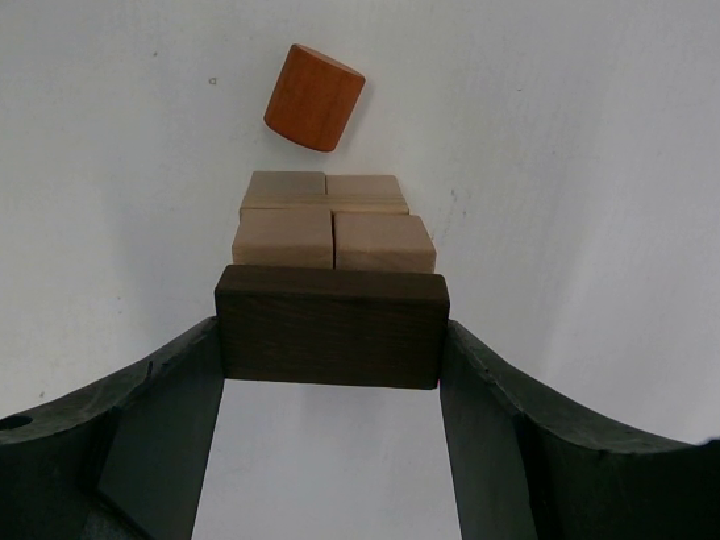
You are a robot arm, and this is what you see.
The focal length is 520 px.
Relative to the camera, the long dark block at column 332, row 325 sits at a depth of 13.8 centimetres.
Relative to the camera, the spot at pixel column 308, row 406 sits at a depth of 27.9 centimetres.
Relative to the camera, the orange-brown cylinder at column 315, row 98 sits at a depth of 17.8 centimetres.
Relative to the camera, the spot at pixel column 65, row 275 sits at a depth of 23.2 centimetres.
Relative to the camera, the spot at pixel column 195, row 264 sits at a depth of 23.5 centimetres.
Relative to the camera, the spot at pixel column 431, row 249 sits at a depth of 15.6 centimetres.
